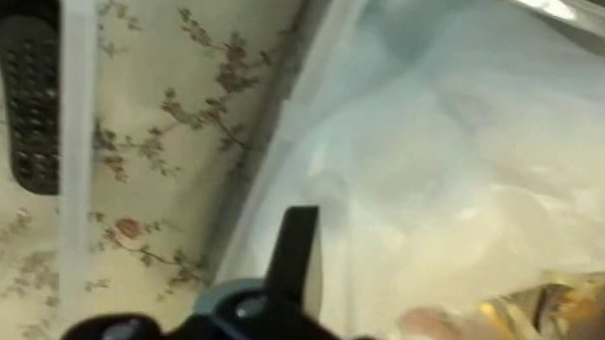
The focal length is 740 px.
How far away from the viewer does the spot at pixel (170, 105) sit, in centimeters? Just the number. 62.0
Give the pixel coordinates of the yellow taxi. Yellow taxi not found
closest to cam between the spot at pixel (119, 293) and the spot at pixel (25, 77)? spot at pixel (25, 77)
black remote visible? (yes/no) Yes
